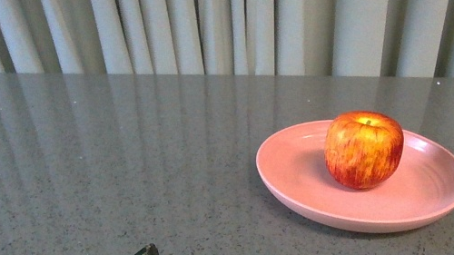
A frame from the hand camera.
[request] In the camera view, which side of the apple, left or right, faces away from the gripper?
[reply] right
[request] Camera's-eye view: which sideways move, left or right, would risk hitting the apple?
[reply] right
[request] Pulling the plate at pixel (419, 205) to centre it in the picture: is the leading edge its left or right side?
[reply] left
